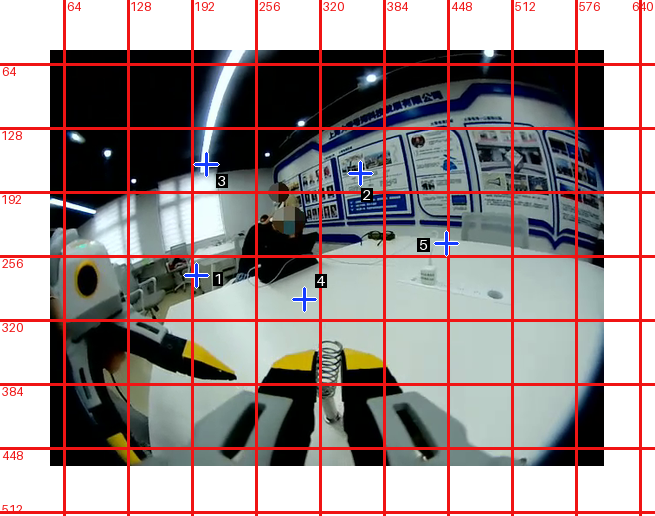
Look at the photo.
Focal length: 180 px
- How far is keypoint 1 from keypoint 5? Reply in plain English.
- About 3.45m, straight-line.
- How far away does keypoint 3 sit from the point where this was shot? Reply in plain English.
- Maybe 3.21m.
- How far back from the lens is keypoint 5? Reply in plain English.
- Roughly 0.74m from the viewpoint.
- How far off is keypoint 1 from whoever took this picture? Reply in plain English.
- It's roughly 2.57m from the lens.
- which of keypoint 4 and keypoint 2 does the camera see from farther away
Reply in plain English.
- keypoint 2
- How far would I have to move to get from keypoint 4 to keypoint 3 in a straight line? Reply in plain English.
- The distance is about 4.80m.
